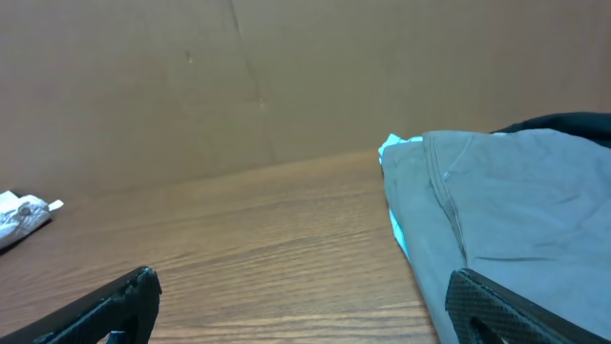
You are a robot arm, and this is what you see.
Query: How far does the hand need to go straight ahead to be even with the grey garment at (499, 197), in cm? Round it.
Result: 21 cm
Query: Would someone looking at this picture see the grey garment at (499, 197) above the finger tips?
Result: Yes
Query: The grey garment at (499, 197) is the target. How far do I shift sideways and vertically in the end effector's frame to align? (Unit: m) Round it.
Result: Right: 0.20 m, then down: 0.09 m
